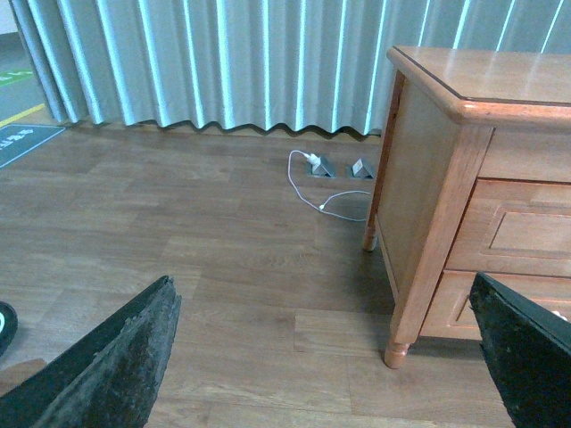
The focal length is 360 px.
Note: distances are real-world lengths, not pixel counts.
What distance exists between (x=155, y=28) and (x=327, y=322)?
1.404m

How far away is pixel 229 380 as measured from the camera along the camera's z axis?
66.6 centimetres

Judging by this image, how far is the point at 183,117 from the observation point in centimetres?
172.3

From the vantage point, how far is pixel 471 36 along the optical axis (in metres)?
1.396

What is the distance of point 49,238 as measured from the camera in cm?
101.6

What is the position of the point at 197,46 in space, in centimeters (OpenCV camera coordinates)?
(-37.4, -73.8, 151.4)

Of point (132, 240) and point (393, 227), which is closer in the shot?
point (393, 227)

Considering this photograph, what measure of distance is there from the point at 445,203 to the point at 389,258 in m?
0.311

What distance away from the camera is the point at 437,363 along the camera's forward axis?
2.305 feet

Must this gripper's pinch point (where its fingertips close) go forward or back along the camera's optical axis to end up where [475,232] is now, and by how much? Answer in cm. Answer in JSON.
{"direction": "forward", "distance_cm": 38.0}

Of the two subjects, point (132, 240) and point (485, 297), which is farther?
point (132, 240)

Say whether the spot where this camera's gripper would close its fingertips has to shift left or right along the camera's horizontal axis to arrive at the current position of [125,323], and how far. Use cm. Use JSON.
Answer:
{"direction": "left", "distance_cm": 4.5}

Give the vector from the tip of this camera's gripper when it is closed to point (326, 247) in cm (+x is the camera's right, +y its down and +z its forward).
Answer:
(10.6, 6.2, 91.4)

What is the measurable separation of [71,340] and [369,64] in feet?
4.747

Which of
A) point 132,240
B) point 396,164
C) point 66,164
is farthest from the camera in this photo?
point 66,164

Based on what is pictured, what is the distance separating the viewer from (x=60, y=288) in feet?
2.815

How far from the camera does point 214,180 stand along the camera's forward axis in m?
1.332

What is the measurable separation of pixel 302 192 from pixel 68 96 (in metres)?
1.241

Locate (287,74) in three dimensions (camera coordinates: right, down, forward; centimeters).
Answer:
(1.1, -64.4, 157.8)

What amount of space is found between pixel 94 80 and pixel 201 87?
1.655 feet

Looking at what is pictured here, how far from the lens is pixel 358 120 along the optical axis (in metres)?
1.678

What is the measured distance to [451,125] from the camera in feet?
1.372

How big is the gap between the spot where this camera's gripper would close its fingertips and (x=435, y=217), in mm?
417

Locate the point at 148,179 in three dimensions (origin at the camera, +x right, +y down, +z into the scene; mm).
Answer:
(-509, -148, 1325)

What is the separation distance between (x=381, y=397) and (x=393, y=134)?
1.715ft

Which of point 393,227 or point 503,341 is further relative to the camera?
point 393,227

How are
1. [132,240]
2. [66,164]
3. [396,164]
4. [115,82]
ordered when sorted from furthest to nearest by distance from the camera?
[115,82] → [66,164] → [132,240] → [396,164]
